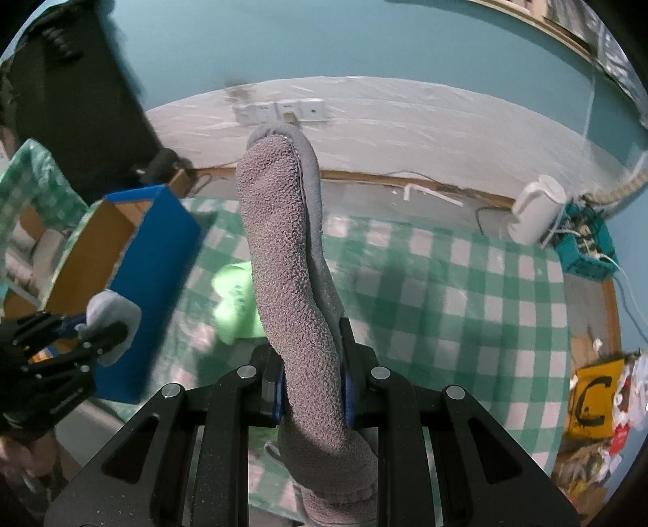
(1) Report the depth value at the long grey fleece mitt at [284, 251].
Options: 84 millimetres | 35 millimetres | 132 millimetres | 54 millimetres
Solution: 84 millimetres
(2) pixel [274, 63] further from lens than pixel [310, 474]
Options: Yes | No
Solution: Yes
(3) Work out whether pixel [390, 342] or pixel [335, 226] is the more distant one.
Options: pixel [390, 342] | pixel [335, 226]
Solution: pixel [335, 226]
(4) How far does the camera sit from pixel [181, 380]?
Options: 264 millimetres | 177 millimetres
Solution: 264 millimetres
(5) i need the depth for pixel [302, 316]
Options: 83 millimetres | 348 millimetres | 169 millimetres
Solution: 83 millimetres
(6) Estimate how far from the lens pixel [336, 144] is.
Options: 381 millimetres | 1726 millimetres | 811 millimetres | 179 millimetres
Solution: 811 millimetres
